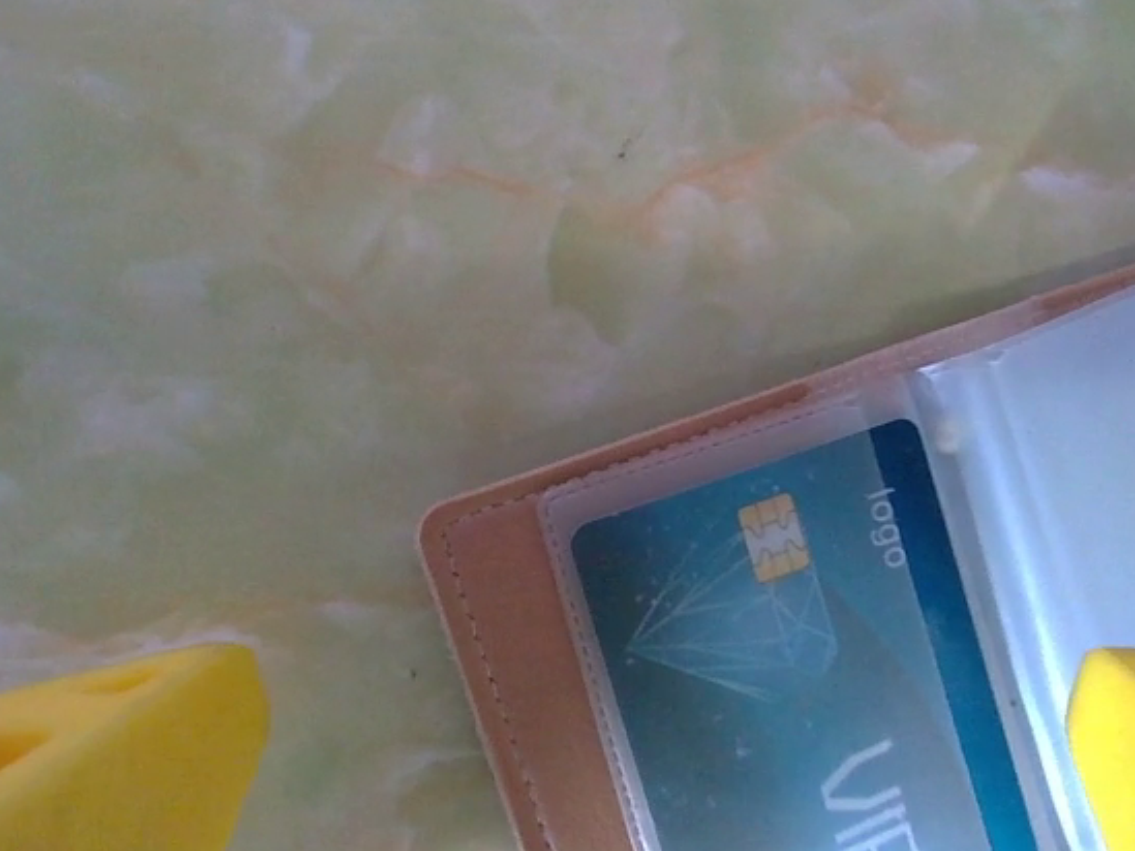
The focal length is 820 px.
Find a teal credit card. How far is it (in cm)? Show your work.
Location: (813, 734)
Edge pixels: (620, 749), (979, 647)
Span in pixels = sqrt((979 - 620)^2 + (749 - 647)^2) = 373 px
Physical span ≈ 5.6 cm
Distance from the camera = focal length * physical span / span in pixels = 820 * 5.6 / 373 = 12.3 cm
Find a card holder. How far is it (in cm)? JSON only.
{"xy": [1117, 424], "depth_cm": 13.6}
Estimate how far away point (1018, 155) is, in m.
0.139
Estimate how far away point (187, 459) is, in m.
0.106
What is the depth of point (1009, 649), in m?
0.125
